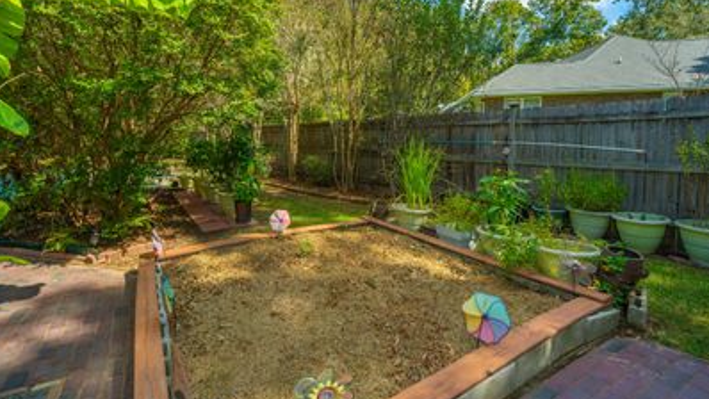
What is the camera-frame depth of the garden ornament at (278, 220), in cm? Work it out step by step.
Opposite edges: (280, 208), (280, 236)
Actual size parallel to the image plane ~ 36.5 cm
Size in the image = 236 - 208 = 28 px
Focal length ~ 340 px
Distance = focal length * actual size / size in the image = 340 * 36.5 / 28 = 443.2 cm
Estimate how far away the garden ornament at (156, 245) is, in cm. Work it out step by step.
Opposite edges: (155, 227), (158, 260)
Actual size parallel to the image plane ~ 35.4 cm
Size in the image = sqrt((158 - 155)**2 + (260 - 227)**2) = 33 px
Distance = focal length * actual size / size in the image = 340 * 35.4 / 33 = 364.7 cm
